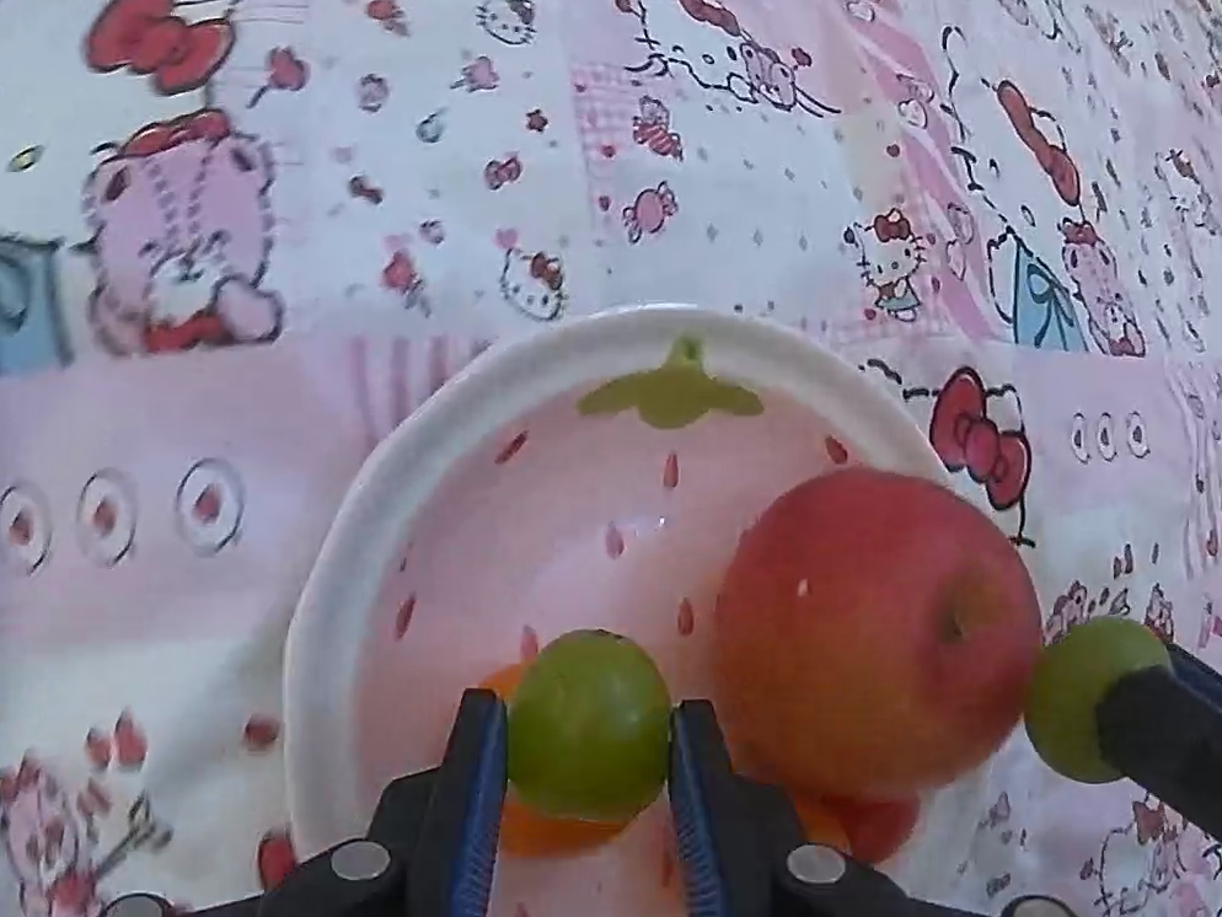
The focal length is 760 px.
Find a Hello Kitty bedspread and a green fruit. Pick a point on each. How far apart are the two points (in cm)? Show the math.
Hello Kitty bedspread: pixel (89, 478), depth: about 13.2 cm
Green fruit: pixel (589, 718), depth: about 12.4 cm
Offset in the image plane: about 11.1 cm
Depth offset = 13.2 - 12.4 = 0.8 cm
Distance = sqrt(offset in the image plane^2 + depth offset^2) = sqrt(11.1^2 + 0.8^2) = 11.1 cm
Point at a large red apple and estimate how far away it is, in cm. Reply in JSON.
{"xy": [875, 632], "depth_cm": 14.1}
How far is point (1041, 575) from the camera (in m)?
0.226
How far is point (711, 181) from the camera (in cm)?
19.1
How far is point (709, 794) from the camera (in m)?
0.099
